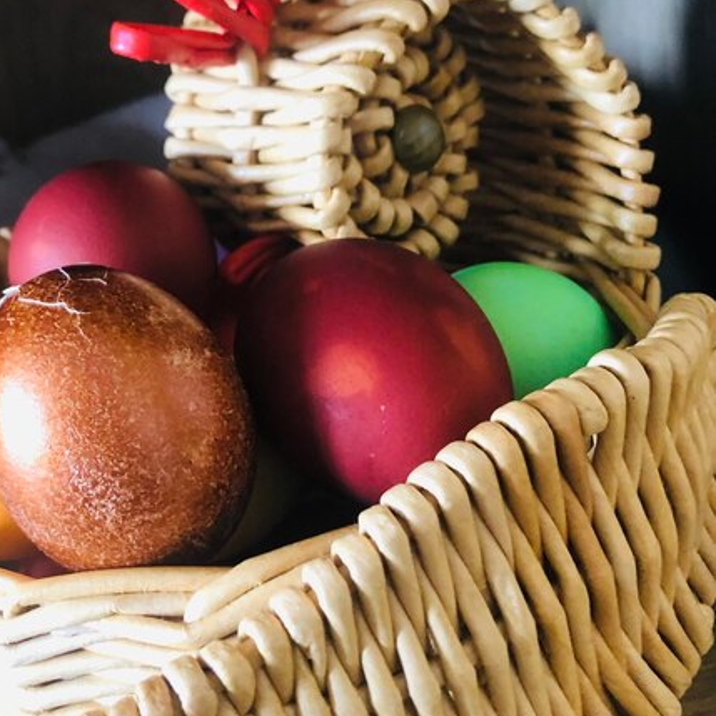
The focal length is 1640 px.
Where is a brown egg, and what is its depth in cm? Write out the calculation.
Location: (114, 421)
Opposite edges: (30, 281), (191, 558)
Span in pixels = √((191 - 30)² + (558 - 281)²) = 320 px
True span ≈ 5.8 cm
Depth = focal length · true span / span in pixels = 1640 · 5.8 / 320 = 29.7 cm
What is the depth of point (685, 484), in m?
0.304
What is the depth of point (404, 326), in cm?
30.6
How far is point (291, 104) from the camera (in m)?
0.337
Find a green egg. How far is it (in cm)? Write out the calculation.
Location: (538, 321)
Opposite edges: (464, 267), (589, 358)
Span in pixels = √((589 - 464)² + (358 - 267)²) = 155 px
True span ≈ 3.2 cm
Depth = focal length · true span / span in pixels = 1640 · 3.2 / 155 = 33.9 cm
